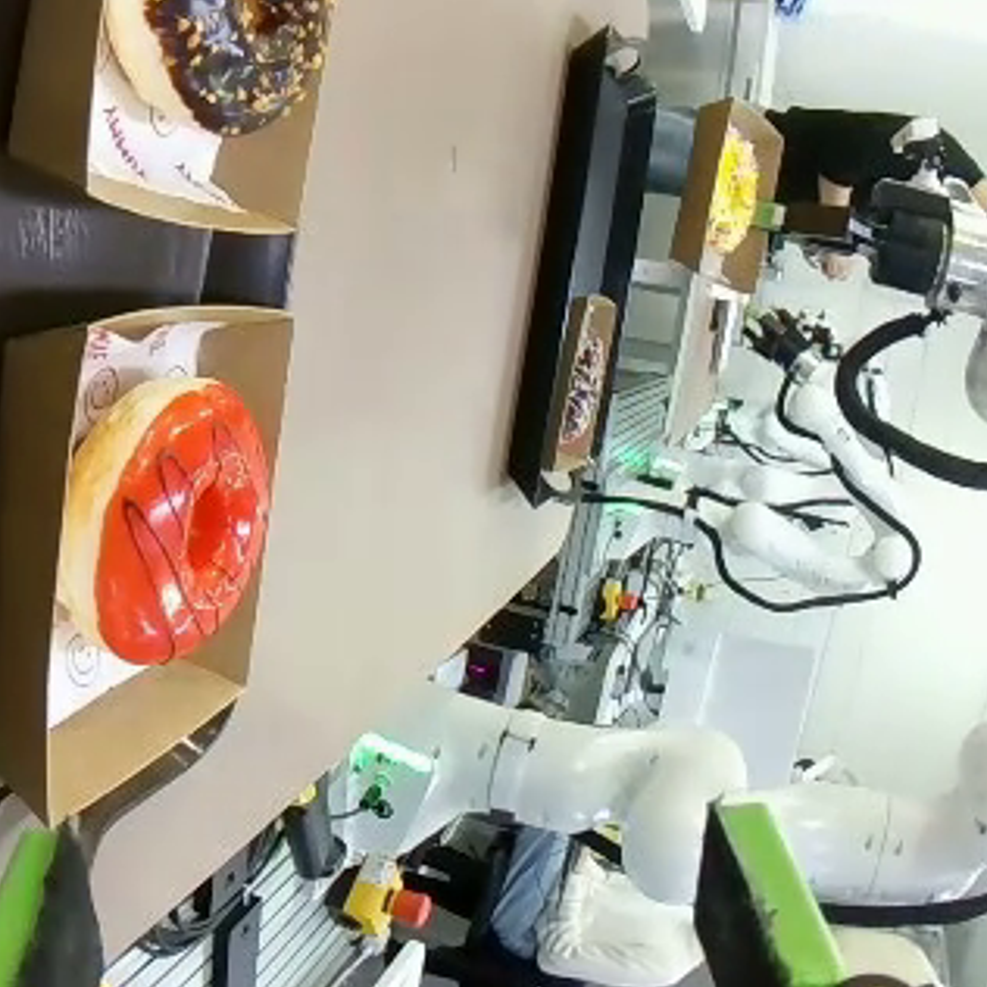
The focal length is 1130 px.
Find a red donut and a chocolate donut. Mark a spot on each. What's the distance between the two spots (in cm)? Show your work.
Red donut: pixel (167, 476), depth ~ 32.7 cm
Chocolate donut: pixel (217, 4), depth ~ 29.2 cm
Offset across the image ~ 13.1 cm
Depth offset = 32.7 - 29.2 = 3.5 cm
Straight-line distance = sqrt(offset across the image**2 + depth offset**2) = sqrt(13.1**2 + 3.5**2) = 13.6 cm
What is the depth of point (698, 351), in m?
2.489
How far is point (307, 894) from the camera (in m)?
1.066
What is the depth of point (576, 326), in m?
0.866
